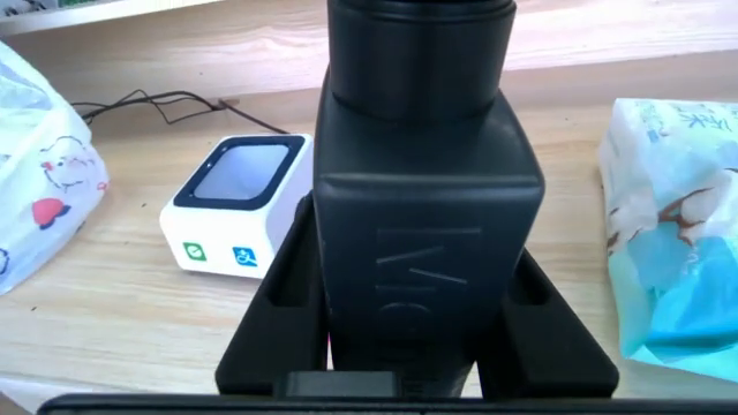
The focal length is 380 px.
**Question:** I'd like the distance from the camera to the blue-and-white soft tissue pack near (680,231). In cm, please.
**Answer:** 18 centimeters

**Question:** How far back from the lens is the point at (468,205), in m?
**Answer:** 0.06 meters

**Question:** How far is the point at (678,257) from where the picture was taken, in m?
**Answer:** 0.17 meters

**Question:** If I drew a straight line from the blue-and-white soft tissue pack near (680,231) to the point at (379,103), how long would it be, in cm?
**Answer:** 19 centimeters

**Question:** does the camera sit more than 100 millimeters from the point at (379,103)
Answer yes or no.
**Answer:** No

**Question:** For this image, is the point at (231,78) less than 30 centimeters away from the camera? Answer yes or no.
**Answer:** No

